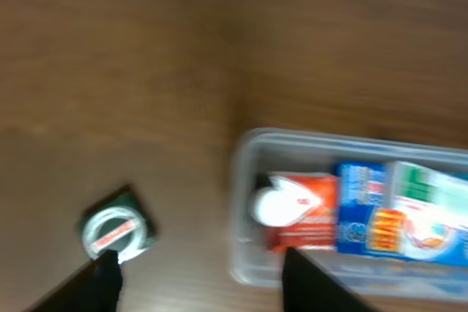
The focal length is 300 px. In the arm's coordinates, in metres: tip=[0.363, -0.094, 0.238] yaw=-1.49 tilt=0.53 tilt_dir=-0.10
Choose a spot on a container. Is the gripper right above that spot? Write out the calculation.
Container: pixel (427, 286)
Where the gripper would land: (168, 199)
Error right in the picture ≈ 0.312 m
Error up in the picture ≈ -0.102 m
Picture right, in the arm's axes = (cos(yaw), sin(yaw)) = (cos(-1.49), sin(-1.49)) = (0.081, -0.997)
Picture up, in the arm's axes = (-sin(yaw), cos(yaw)) = (0.997, 0.081)
Move = error right · picture right + error up · picture up = 0.312 · (0.081, -0.997) + (-0.102) · (0.997, 0.081) = (-0.076, -0.319) m
Goal = tip + move = (0.363, -0.094) + (-0.076, -0.319) = (0.287, -0.413) m
Length of the move = √((-0.076)² + (-0.319)²) = 0.328 m
Lined up (within 0.02 m)? 0.328 ≥ 0.02, so no
